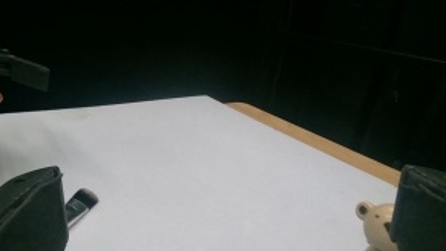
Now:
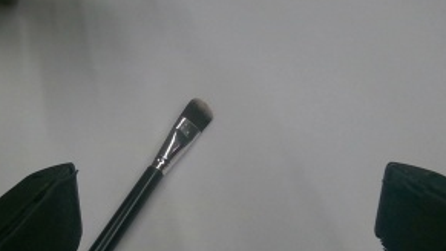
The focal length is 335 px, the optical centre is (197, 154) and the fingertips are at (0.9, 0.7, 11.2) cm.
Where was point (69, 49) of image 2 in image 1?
out of view
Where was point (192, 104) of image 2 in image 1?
[80, 191]
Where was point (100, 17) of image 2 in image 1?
[15, 162]
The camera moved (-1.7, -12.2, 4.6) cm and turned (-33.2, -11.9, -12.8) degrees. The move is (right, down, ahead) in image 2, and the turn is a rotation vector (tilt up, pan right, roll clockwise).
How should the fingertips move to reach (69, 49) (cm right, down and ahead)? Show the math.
Same point in image 1: out of view, so can't triangulate
Depth by eye ≈ 27.0 cm
Right of the camera = (x - centre x) · depth / focal length = (69 - 197) · 27.0 / 335 = -10.3 cm
Down from the camera = (y - centre y) · depth / focal length = (49 - 154) · 27.0 / 335 = -8.5 cm
From the fingertips = (right, down, depth) - fingertips = (-10.3, -8.5, 27.0) - (0.9, 0.7, 11.2) = (-11.2, -9.2, 15.8) cm
Between the fingers? no
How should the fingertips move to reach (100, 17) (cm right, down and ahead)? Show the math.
Same point in image 1: (15, 162)
Lens distortion: small
Without the rotation = (15, 162) rotated by (33.2, 11.9, 12.8) degrees = (98, -84)
Parallax in y = -84 - 17 = -101 px
Pixels from centre = -84 - 154 = -238 px
Depth = (focal length · move down - pixels from centre · move ahead) / parallax = (335 · (-12.2) - (-238) · 4.6) / (-101) = (-4087 - (-1094.8)) / (-101) = -2992.2 / (-101) = 29.6 cm
Right of the camera ≈ -8.7 cm
Down from the camera ≈ -12.3 cm
From the fingertips = (right, down, depth) - fingertips = (-8.7, -12.3, 29.6) - (0.9, 0.7, 11.2) = (-9.6, -13.0, 18.4) cm
Between the fingers? no
